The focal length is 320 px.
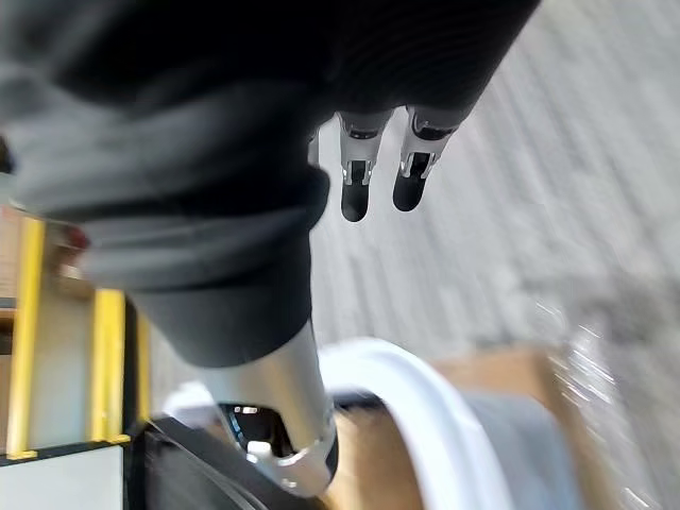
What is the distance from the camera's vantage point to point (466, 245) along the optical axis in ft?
2.016

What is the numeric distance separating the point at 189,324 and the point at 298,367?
0.029 metres

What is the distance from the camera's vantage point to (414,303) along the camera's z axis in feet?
2.253

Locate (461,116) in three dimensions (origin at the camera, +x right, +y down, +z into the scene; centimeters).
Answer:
(4.1, -4.7, 10.2)

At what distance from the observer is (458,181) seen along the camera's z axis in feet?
2.110

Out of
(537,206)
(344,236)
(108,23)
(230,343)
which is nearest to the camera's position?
(108,23)

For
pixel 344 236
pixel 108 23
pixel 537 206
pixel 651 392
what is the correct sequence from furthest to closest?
pixel 344 236 > pixel 537 206 > pixel 651 392 > pixel 108 23

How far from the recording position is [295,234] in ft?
0.216

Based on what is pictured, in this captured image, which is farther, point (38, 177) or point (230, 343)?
point (230, 343)

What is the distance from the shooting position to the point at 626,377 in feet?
1.415

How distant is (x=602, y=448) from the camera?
435 millimetres

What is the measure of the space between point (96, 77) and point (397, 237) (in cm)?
72.4

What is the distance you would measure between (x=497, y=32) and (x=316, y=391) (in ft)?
0.315

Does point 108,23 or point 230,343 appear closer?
point 108,23

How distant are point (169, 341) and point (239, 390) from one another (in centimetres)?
2.0

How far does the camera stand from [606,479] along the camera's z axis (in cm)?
42.7

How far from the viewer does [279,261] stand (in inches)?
2.61

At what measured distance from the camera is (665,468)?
38.6cm

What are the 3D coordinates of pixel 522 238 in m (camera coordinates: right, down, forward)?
(0.322, -0.045, 0.545)

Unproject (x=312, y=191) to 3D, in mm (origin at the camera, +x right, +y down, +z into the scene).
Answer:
(-4, -15, 66)

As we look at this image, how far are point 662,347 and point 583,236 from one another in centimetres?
17.4

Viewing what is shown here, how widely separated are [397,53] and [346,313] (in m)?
0.790

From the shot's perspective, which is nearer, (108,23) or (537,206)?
(108,23)
